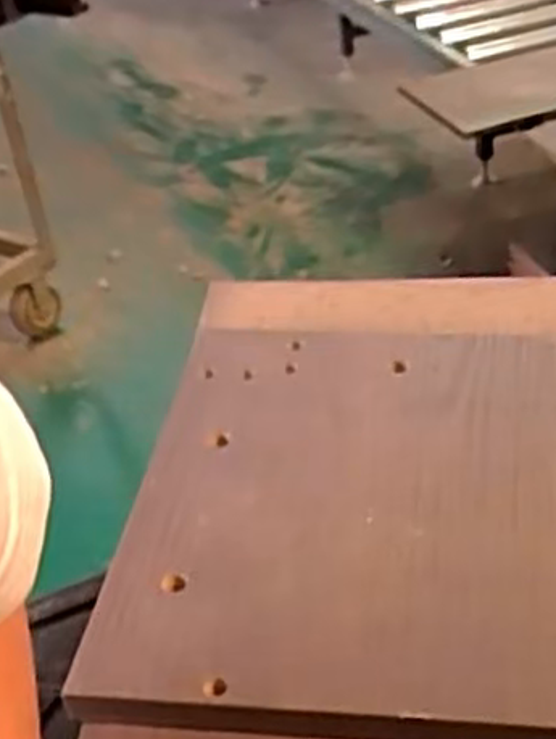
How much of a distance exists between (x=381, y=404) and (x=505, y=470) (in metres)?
0.085

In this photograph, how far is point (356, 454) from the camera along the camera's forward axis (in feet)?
1.741

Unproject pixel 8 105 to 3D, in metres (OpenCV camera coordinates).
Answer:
(-0.534, -0.520, 2.257)

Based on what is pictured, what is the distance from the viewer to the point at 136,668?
0.442 m

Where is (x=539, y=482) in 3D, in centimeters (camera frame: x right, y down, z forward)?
(12.6, 5.5, 50.3)

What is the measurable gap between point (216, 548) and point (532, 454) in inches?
6.36

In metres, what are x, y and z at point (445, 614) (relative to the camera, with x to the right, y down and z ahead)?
(0.070, 0.103, 0.436)

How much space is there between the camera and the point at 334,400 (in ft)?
1.880

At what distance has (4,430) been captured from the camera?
308 mm

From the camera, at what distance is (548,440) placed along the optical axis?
0.528 metres

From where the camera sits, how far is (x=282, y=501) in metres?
0.511

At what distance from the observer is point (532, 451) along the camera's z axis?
52.1 centimetres

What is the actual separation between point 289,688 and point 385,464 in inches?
5.35

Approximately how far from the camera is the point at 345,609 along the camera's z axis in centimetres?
44.8

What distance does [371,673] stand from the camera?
420 millimetres
